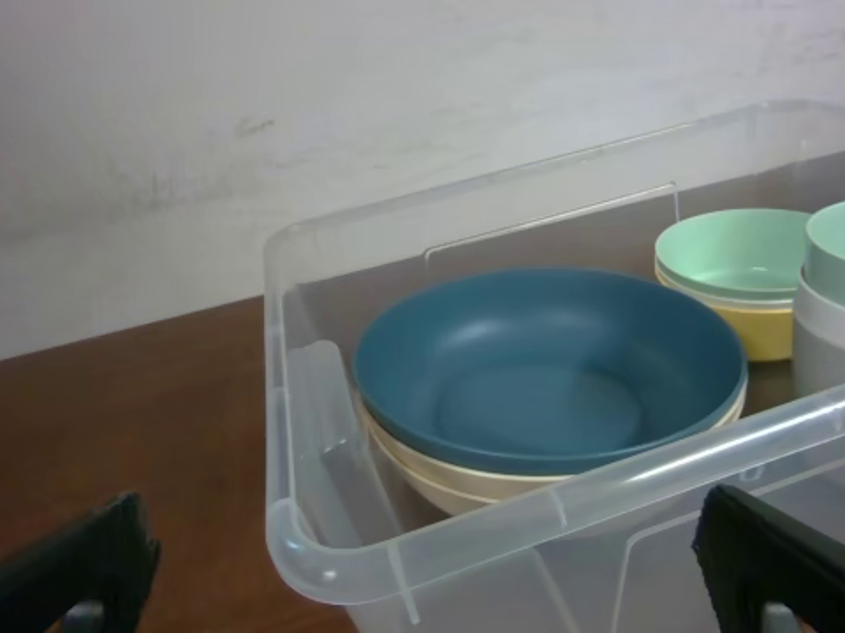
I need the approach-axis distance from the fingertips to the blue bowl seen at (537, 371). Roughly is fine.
About 25 cm.
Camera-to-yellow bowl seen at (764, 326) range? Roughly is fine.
The camera is 33 cm from the yellow bowl seen at (764, 326).
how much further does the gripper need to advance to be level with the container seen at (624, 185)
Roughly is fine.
Close to 34 cm.
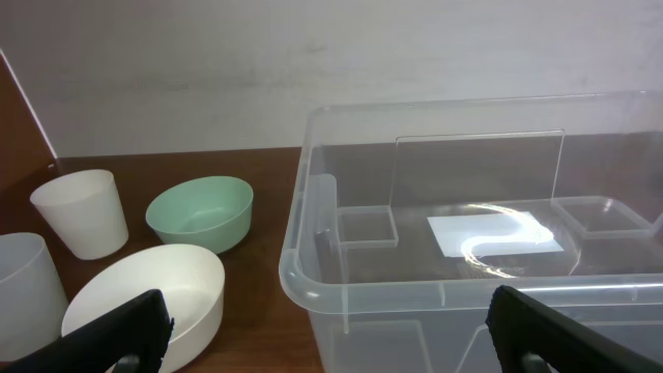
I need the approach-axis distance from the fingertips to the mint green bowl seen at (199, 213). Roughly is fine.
About 30 cm.
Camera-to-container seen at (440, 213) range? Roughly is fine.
The camera is 41 cm from the container seen at (440, 213).
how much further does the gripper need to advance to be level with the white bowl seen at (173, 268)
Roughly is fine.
Close to 18 cm.
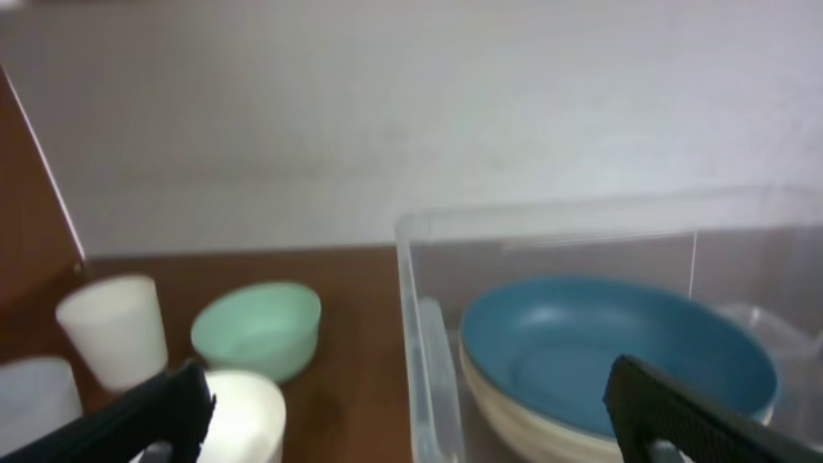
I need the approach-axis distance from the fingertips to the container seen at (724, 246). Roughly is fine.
About 29 cm.
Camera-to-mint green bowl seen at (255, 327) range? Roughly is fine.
The camera is 44 cm from the mint green bowl seen at (255, 327).
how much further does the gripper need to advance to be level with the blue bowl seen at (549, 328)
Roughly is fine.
Close to 23 cm.
